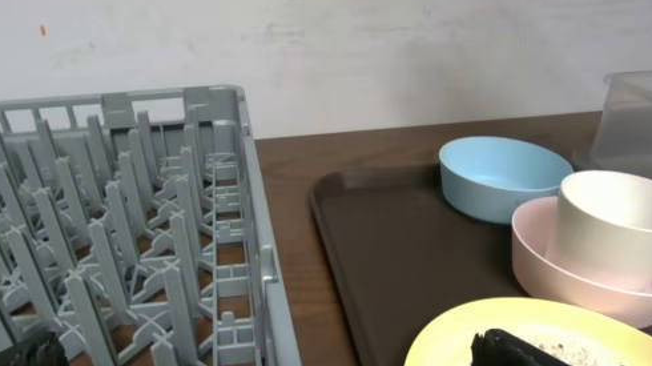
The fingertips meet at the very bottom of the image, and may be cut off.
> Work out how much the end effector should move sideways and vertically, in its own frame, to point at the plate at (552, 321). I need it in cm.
right 19.5, down 12.7
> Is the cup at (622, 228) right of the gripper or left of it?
right
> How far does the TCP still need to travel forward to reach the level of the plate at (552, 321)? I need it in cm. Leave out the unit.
15.5
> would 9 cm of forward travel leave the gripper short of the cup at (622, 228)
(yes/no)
yes
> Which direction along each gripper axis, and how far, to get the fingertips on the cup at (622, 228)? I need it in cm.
right 21.6, down 5.5, forward 15.6
